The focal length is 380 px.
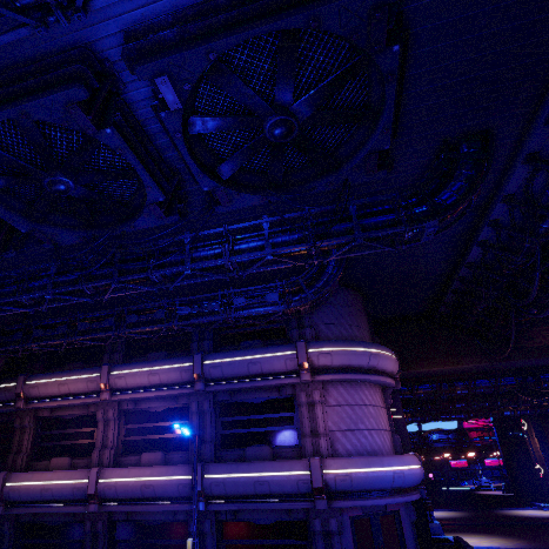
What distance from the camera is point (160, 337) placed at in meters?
19.5

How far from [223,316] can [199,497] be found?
7360 millimetres

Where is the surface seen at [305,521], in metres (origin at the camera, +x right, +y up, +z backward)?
(1.13, -9.78, -14.94)

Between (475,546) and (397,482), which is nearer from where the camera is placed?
(397,482)

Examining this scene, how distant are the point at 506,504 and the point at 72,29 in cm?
4883

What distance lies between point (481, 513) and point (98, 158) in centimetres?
4020

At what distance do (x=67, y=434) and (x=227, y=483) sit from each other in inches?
368

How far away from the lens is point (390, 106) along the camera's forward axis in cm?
856

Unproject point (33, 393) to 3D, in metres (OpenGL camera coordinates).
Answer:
(-12.56, -6.19, -18.23)

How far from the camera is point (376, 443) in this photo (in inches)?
643

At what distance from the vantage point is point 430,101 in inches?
398

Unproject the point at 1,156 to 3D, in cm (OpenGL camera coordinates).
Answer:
(-672, 289, -862)

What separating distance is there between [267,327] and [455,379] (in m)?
15.7

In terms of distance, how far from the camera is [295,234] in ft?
36.5

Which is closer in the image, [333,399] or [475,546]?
[333,399]

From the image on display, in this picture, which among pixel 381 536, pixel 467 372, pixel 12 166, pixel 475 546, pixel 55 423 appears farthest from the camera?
pixel 467 372

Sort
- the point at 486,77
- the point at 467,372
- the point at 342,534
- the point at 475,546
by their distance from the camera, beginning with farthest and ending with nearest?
the point at 467,372 → the point at 475,546 → the point at 342,534 → the point at 486,77

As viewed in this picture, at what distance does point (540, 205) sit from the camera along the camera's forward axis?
13448 millimetres

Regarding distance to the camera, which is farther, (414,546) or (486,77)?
(414,546)

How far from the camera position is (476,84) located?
386 inches

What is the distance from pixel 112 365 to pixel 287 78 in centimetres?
1576

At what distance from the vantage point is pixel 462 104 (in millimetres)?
10303

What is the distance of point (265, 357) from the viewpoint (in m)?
16.7
